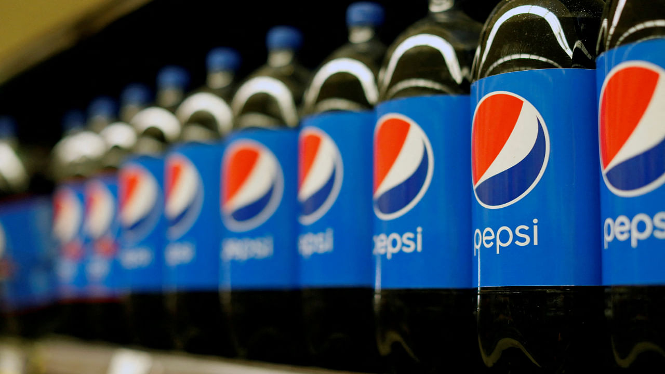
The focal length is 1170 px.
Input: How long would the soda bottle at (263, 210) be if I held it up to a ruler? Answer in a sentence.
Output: The longest measurement of the soda bottle at (263, 210) is around 30.6cm.
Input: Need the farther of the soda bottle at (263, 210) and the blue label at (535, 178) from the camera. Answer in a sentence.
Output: Measured from the camera, the farther of the soda bottle at (263, 210) and the blue label at (535, 178) is the soda bottle.
